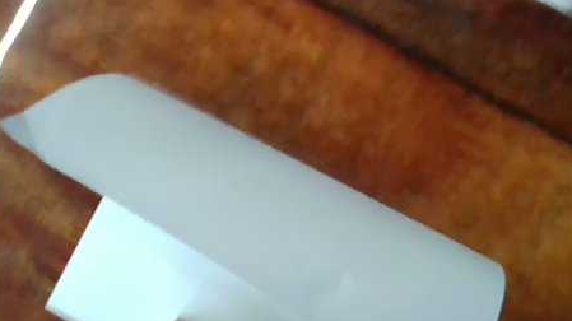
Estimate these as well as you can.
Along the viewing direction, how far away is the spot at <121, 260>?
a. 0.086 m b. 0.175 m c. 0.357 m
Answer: c
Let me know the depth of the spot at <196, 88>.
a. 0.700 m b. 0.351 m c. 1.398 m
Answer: b
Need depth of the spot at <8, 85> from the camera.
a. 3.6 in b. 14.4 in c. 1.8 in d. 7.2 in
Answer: b
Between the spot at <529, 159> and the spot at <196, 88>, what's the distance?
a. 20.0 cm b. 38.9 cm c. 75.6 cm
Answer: a
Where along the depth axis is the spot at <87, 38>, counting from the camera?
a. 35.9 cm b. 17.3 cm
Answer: a
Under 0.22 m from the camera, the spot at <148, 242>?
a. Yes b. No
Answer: b
